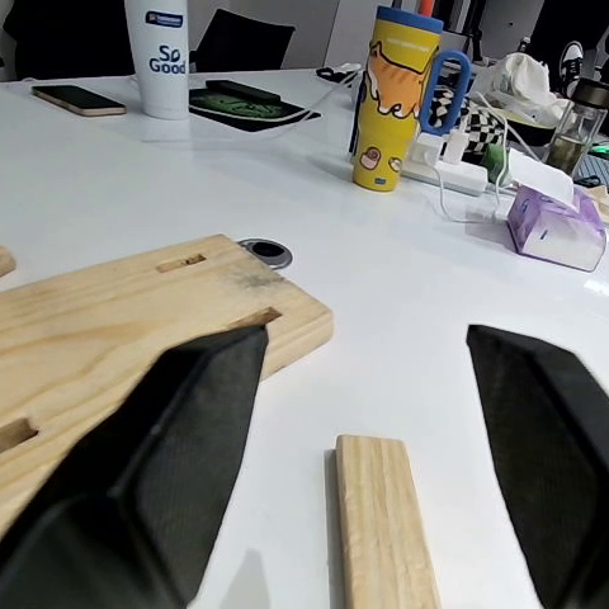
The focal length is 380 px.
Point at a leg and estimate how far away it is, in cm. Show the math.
Location: (382, 520)
Edge pixels: (340, 526), (421, 519)
Size in the image = sqrt((421 - 340)^2 + (526 - 519)^2) = 81 px
True size: about 3.6 cm
Depth = focal length * true size / size in the image = 380 * 3.6 / 81 = 16.9 cm
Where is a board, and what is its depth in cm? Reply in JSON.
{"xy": [95, 329], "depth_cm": 21.9}
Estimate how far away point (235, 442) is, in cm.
8.4
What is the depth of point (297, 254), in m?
0.376
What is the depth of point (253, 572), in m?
0.163
